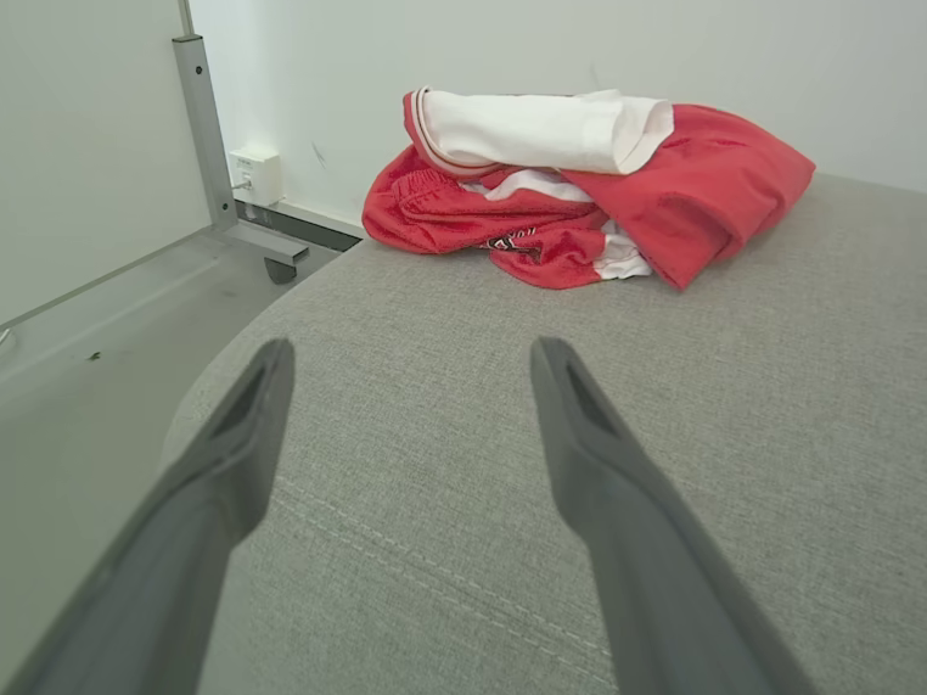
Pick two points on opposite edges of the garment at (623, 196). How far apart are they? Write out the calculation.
Physical span: about 25.4 cm
Opposite edges: (374, 184), (791, 205)
Span in pixels = sqrt((791 - 374)^2 + (205 - 184)^2) = 418 px
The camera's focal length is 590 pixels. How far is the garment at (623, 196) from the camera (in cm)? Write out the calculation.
Depth = focal length * physical span / span in pixels = 590 * 25.4 / 418 = 35.9 cm
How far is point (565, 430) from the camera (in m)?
0.089
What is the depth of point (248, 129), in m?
1.125
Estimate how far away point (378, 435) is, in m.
0.269
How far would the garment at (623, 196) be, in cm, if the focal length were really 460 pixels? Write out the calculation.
Depth = focal length * physical span / span in pixels = 460 * 25.4 / 418 = 28.0 cm
